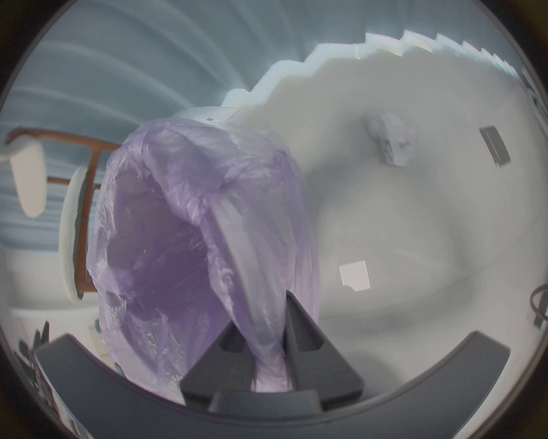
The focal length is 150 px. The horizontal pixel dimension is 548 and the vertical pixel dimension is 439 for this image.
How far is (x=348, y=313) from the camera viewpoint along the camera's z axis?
0.29 m

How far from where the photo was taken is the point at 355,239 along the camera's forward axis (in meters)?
0.30

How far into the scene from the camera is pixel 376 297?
26.2 cm

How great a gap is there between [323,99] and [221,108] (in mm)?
403

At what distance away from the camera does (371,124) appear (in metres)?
0.25

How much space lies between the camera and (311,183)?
13.72 inches

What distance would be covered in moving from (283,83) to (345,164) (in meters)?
0.37

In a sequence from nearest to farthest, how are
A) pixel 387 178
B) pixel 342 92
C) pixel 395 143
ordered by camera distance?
pixel 395 143
pixel 387 178
pixel 342 92

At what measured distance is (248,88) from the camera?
1.325 feet

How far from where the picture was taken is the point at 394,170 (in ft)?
0.86

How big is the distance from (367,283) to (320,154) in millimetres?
324

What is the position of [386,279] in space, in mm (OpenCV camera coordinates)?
(245, 130, 258)

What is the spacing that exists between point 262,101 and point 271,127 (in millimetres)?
129

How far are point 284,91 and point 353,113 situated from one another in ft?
0.77

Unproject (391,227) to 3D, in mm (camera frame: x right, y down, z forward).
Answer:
(253, 16, 263)

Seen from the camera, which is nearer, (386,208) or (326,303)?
(386,208)

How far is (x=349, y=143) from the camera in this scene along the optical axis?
310mm

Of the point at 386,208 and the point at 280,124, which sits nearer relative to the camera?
the point at 386,208

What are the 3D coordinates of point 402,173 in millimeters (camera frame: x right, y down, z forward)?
(288, -101, 254)

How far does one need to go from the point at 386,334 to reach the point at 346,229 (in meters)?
0.28

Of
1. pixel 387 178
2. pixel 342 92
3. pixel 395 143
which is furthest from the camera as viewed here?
pixel 342 92

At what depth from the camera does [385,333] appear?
0.24 meters

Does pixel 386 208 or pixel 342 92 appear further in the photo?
pixel 342 92
